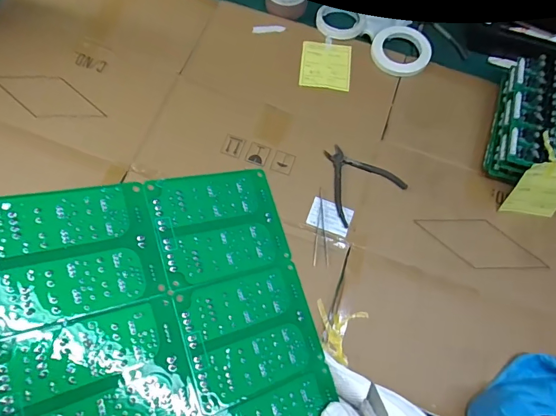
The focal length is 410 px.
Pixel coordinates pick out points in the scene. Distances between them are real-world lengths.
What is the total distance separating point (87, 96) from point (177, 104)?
16.4 centimetres

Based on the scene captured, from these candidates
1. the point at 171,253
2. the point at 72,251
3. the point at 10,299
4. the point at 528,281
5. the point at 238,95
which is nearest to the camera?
the point at 10,299

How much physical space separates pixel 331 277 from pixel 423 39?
498mm

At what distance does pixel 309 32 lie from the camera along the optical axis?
31.25 inches

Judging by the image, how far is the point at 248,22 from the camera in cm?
80.7

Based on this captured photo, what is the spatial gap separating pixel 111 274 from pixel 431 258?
1.834ft

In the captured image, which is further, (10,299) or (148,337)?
(148,337)

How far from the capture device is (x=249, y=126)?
2.382 feet

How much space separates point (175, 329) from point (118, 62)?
2.243ft

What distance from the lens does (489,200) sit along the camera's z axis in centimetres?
69.6

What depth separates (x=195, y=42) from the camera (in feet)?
2.565

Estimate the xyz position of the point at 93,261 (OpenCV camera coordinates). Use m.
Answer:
(-0.100, 0.029, 0.219)

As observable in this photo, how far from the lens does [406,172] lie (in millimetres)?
702

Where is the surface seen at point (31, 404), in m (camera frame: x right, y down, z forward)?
(-0.113, 0.090, 0.186)

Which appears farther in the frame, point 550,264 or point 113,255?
point 550,264

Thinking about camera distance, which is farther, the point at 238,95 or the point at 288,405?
the point at 238,95

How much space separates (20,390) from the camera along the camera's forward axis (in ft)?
0.610

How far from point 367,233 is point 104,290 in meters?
0.515

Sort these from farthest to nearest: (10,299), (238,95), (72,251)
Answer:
(238,95) > (72,251) > (10,299)

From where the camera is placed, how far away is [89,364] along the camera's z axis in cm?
20.2

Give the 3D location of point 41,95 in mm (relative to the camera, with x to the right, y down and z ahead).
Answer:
(-424, -203, 730)

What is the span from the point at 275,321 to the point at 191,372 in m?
0.061

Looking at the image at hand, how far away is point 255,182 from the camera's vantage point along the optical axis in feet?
0.949
